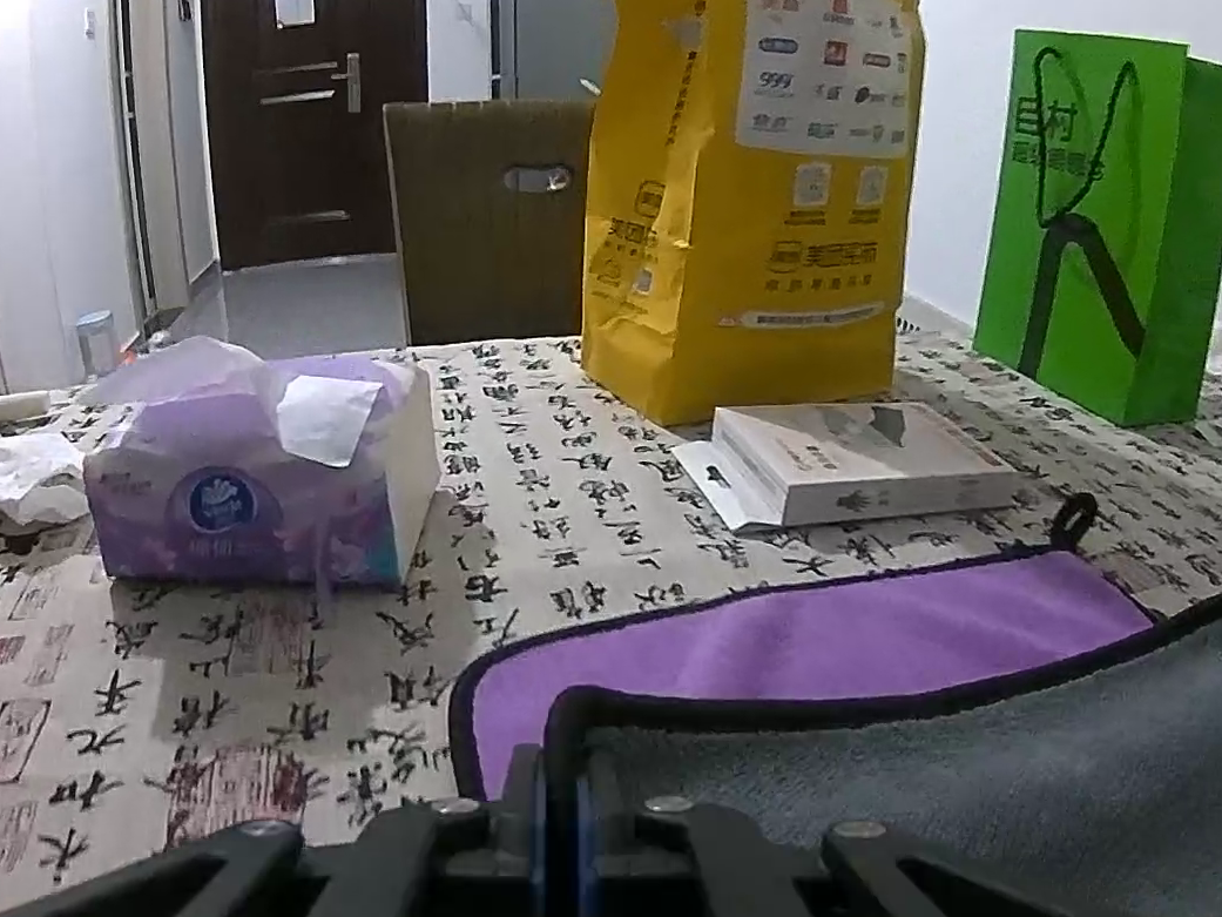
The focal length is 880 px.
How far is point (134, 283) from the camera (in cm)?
315.5
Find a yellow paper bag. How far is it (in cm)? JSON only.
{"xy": [756, 156], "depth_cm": 40.8}
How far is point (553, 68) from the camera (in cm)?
270.2
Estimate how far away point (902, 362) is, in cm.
61.8
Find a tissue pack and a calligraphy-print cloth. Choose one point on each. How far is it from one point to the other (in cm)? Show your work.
Tissue pack: pixel (263, 485), depth ~ 32.0 cm
Calligraphy-print cloth: pixel (99, 708), depth ~ 28.0 cm
Gap across the image ~ 9.6 cm
Depth gap = 32.0 - 28.0 = 4.0 cm
Straight-line distance = sqrt(gap across the image**2 + depth gap**2) = sqrt(9.6**2 + 4.0**2) = 10.4 cm
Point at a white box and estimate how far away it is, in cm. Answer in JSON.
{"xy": [862, 462], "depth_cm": 39.6}
